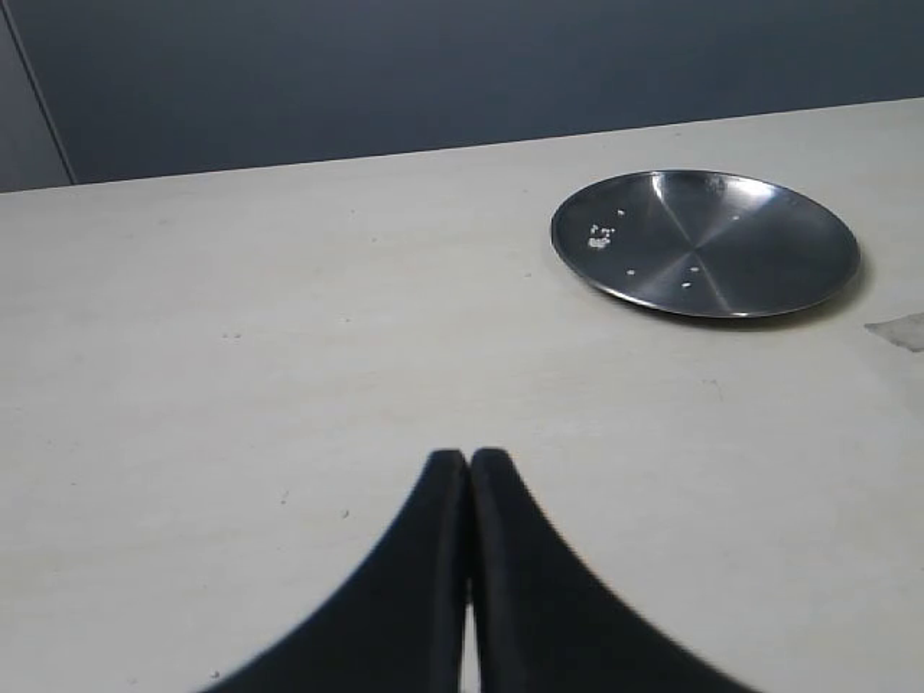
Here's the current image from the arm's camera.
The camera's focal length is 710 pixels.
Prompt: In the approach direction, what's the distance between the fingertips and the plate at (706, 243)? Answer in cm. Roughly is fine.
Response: about 38 cm

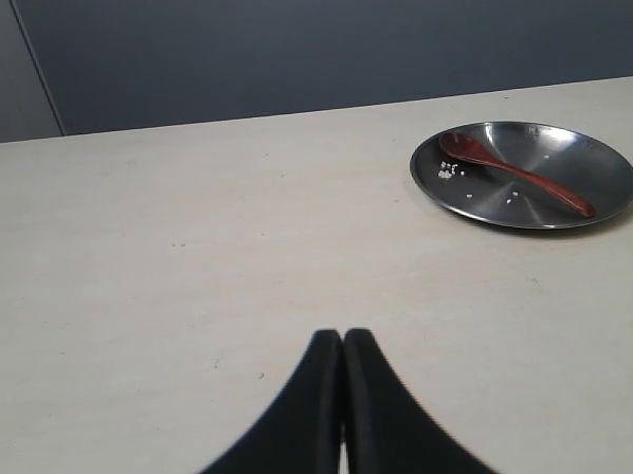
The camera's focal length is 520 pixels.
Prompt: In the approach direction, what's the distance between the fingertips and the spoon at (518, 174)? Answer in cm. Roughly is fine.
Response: about 36 cm

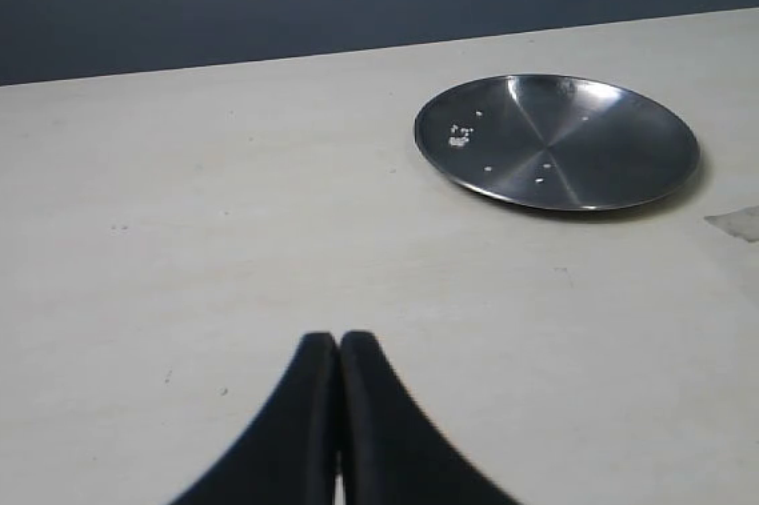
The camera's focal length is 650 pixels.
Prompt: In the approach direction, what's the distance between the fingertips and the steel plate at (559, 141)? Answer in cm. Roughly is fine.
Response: about 38 cm

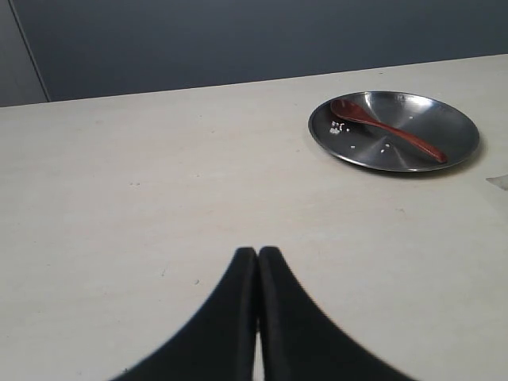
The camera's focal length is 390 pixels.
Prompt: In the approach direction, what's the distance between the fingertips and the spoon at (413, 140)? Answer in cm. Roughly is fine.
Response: about 34 cm

